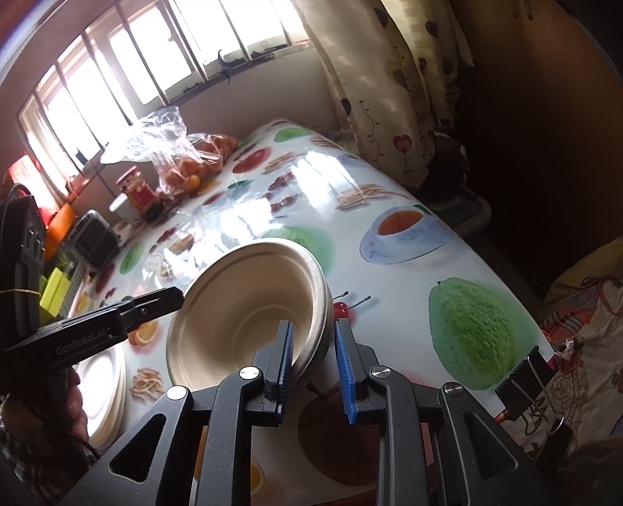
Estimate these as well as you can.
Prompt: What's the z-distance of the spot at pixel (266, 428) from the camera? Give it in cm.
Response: 15.0 cm

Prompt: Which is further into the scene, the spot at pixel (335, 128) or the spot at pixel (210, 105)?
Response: the spot at pixel (335, 128)

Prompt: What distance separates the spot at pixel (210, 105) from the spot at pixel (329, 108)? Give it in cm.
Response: 37.7 cm

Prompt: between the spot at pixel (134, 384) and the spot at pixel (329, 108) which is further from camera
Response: the spot at pixel (329, 108)

